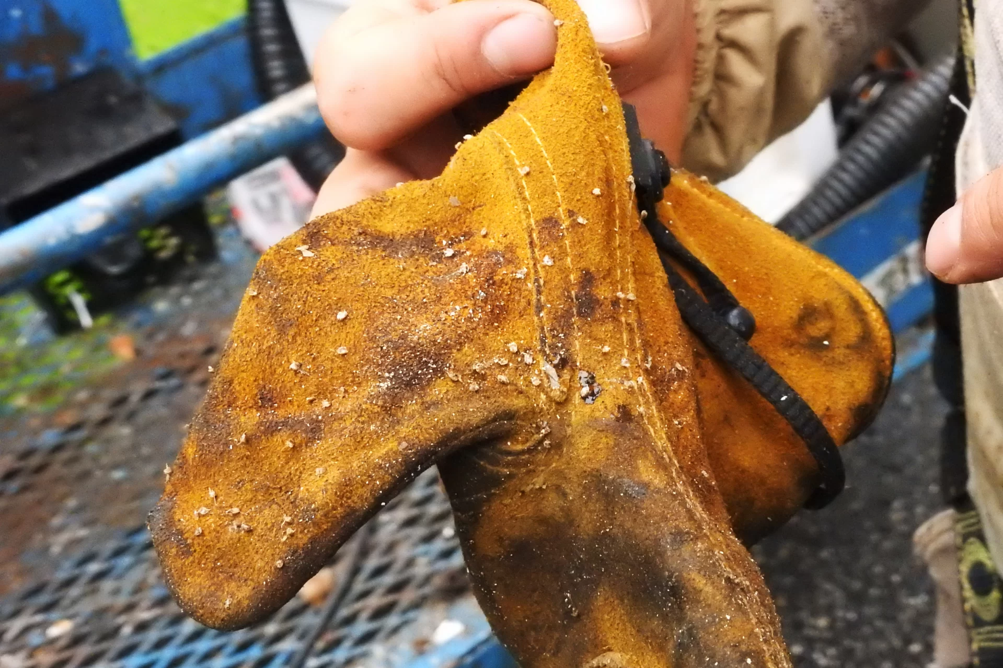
Input: How much jaw opening does the black elastic cord at (747, 359) require? Report lengths in millimeters. A rough figure will do.
Output: 6 millimetres.
Input: At what distance from the camera does the black elastic cord at (747, 359) appear? Report lengths in millimeters. A rough figure will do.
Output: 257 millimetres.
